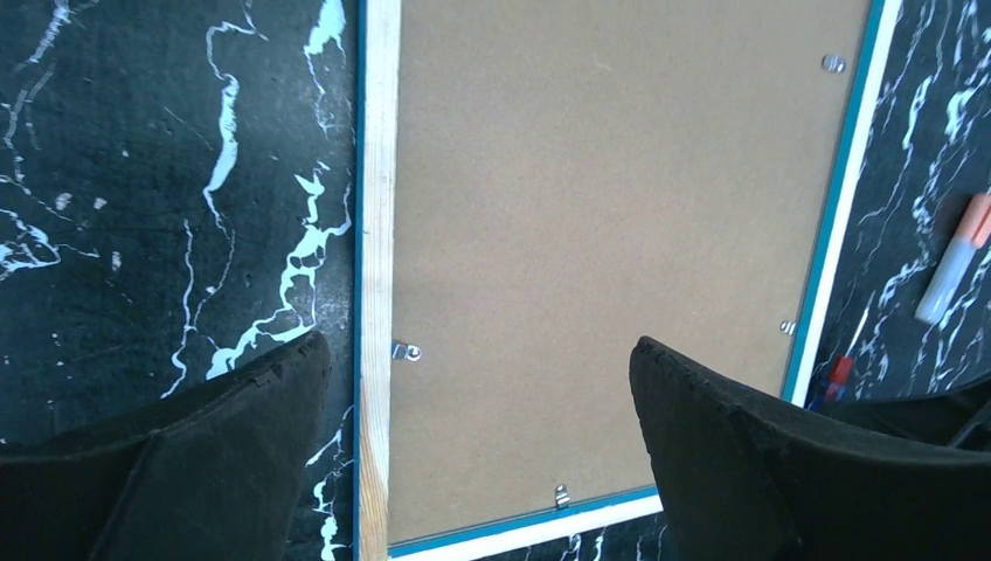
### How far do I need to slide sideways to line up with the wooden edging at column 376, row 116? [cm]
For the wooden edging at column 376, row 116: 4.5 centimeters to the left.

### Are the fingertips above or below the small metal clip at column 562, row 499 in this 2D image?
In the 2D image, the fingertips are above the small metal clip at column 562, row 499.

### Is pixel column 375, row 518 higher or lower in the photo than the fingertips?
In the photo, pixel column 375, row 518 appears lower than the fingertips.

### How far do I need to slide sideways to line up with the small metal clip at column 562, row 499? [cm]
For the small metal clip at column 562, row 499: 5.1 centimeters to the right.

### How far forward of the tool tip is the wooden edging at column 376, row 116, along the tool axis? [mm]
111 millimeters from the fingertips.

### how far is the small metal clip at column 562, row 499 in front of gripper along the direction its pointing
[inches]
The small metal clip at column 562, row 499 is 0.8 inches ahead.

